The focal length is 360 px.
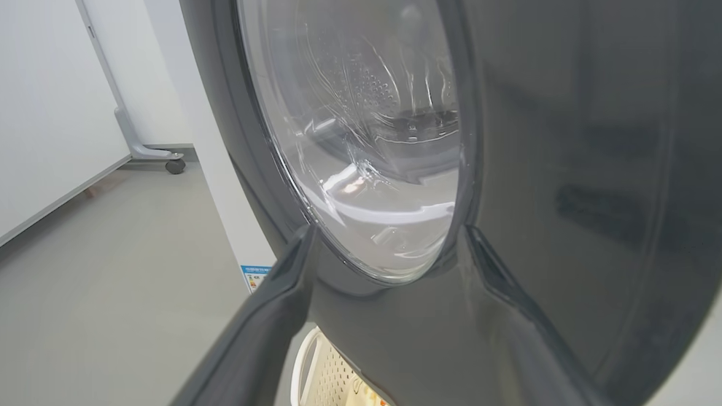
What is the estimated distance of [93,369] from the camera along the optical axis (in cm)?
64.0

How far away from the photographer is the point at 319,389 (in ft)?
1.509

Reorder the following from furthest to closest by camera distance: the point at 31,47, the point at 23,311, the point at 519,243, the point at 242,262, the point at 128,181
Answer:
the point at 128,181 > the point at 31,47 > the point at 23,311 > the point at 242,262 > the point at 519,243

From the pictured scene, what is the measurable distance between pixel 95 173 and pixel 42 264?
13.40 inches

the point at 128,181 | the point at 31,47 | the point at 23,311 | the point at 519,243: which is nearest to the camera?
the point at 519,243

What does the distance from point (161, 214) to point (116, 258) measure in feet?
0.588

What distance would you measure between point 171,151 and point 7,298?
62.3 centimetres

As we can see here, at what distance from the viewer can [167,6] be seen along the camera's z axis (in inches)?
15.47

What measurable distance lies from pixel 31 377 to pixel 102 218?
521mm

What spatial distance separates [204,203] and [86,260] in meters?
0.298

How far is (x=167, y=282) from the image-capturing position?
2.631 feet

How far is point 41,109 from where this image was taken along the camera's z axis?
976 millimetres

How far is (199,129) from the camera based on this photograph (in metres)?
0.475

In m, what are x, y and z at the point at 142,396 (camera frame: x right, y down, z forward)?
(-0.337, 0.299, 0.589)

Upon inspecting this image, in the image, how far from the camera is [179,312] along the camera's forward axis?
2.378 ft

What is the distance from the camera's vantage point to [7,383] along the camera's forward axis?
634mm

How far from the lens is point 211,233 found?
93.4 centimetres

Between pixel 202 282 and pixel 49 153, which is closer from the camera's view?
pixel 202 282

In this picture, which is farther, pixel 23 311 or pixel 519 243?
pixel 23 311

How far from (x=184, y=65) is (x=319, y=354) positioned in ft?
1.285

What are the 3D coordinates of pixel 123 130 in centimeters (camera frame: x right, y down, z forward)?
(-79.3, -24.5, 123.7)

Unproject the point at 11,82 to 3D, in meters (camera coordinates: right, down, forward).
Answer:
(-0.865, -0.300, 0.899)

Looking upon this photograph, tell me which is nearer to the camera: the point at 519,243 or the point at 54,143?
the point at 519,243
